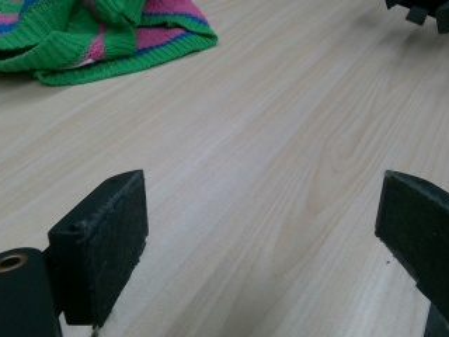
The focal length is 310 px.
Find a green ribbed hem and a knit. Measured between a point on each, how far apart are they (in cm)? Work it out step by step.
Green ribbed hem: at (105, 69), depth ≈ 22.3 cm
Knit: at (77, 41), depth ≈ 21.0 cm
Offset in the image plane ≈ 2.1 cm
Depth offset = 22.3 - 21.0 = 1.3 cm
Total distance = sqrt(offset in the image plane^2 + depth offset^2) = sqrt(2.1^2 + 1.3^2) = 2.5 cm
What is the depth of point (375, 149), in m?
0.210
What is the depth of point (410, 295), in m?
0.148
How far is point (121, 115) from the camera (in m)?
0.200
